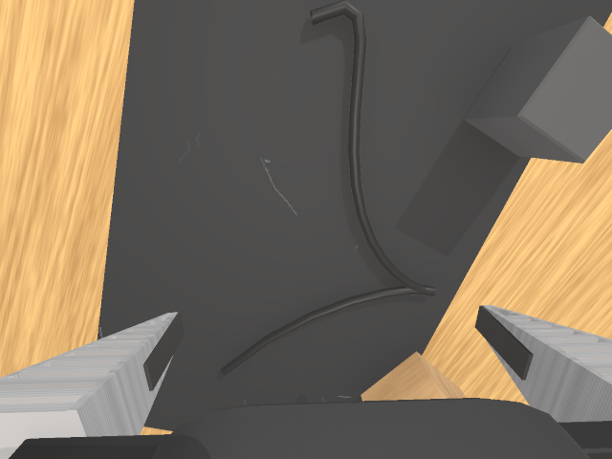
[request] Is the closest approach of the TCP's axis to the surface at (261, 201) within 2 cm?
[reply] No.
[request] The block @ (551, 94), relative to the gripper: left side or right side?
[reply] Right.
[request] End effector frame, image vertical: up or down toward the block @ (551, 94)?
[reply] Up.
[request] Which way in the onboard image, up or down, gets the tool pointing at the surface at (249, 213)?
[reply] Up.
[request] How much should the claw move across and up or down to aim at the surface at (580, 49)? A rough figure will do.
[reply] Right by 9 cm, up by 9 cm.
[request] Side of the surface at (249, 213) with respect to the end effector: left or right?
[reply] Left.
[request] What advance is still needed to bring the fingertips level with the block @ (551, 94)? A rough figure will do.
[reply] ~3 cm.
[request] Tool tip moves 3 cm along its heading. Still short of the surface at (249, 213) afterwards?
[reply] Yes.
